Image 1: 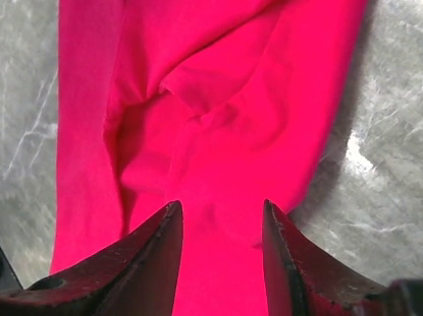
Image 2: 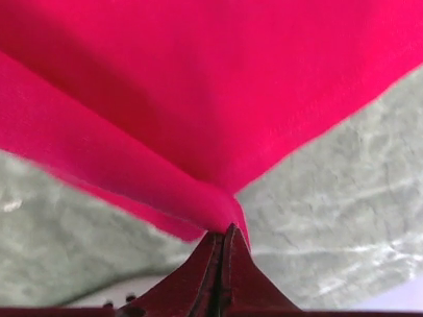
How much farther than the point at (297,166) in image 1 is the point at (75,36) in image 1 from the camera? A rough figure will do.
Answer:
Subtracting the depth of the point at (297,166) in image 1 from that of the point at (75,36) in image 1 gives 131 mm.
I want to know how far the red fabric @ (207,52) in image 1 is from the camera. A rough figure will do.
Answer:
The red fabric @ (207,52) in image 1 sits 215 mm from the camera.
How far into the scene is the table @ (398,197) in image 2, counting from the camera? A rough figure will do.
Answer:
The table @ (398,197) in image 2 has a depth from the camera of 244 mm.
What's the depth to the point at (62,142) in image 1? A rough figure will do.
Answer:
The estimated depth of the point at (62,142) in image 1 from the camera is 365 mm.
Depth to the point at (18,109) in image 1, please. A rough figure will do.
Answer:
Measured from the camera, the point at (18,109) in image 1 is 440 mm away.
